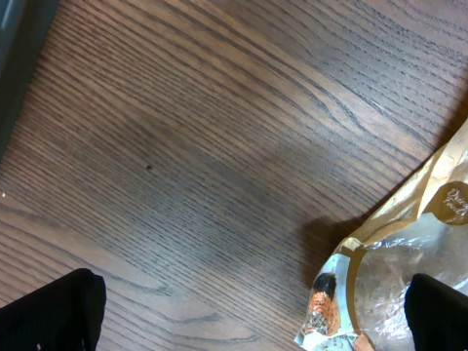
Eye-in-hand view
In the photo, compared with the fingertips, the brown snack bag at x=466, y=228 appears higher.
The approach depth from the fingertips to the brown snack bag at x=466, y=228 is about 2.4 inches.
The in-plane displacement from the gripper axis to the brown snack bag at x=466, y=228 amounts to 4.3 inches to the right and 0.8 inches down.
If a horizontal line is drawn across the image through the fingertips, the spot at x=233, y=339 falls below it.
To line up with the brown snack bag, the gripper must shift right.
